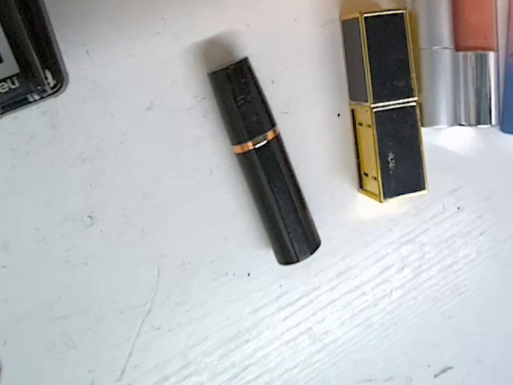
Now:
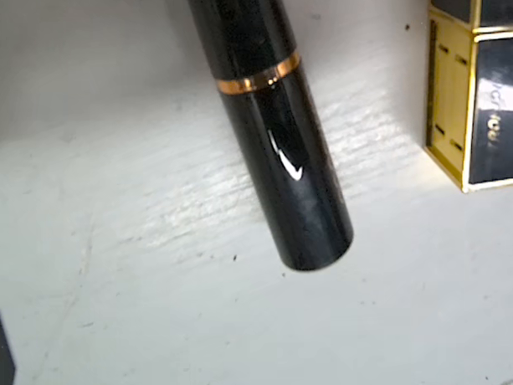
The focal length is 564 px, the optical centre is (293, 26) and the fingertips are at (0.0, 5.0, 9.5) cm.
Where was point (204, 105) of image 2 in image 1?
[225, 170]
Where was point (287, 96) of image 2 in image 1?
[273, 151]
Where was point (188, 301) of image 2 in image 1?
[220, 307]
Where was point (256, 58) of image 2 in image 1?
[255, 129]
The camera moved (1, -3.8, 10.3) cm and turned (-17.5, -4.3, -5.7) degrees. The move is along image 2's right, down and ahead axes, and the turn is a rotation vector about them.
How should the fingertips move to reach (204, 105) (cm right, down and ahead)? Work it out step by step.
Same point in image 1: (225, 170)
Lens distortion: small, but non-square pixels can throw off triangulation
Estimated depth ≈ 13.8 cm
Right of the camera = (x - centre x) · depth / focal length = (204 - 293) · 13.8 / 564 = -2.2 cm
Down from the camera = (y - centre y) · depth / focal length = (105 - 26) · 13.8 / 564 = 1.9 cm
Offset = (right, down, depth) - fingertips = (-2.2, 1.9, 13.8) - (0.0, 5.0, 9.5) = (-2.2, -3.1, 4.3) cm
Would the fingertips close on that exact spot? no
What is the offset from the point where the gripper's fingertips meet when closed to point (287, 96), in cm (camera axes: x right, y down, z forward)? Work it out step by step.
Same point in image 1: (273, 151)
Lens distortion: small, but non-square pixels can throw off triangulation
Estimated depth ≈ 12.4 cm
Right of the camera = (x - centre x) · depth / focal length = (287 - 293) · 12.4 / 564 = -0.1 cm
Down from the camera = (y - centre y) · depth / focal length = (96 - 26) · 12.4 / 564 = 1.5 cm
Offset = (right, down, depth) - fingertips = (-0.1, 1.5, 12.4) - (0.0, 5.0, 9.5) = (-0.1, -3.5, 2.9) cm
Would the fingertips close on that exact spot? no
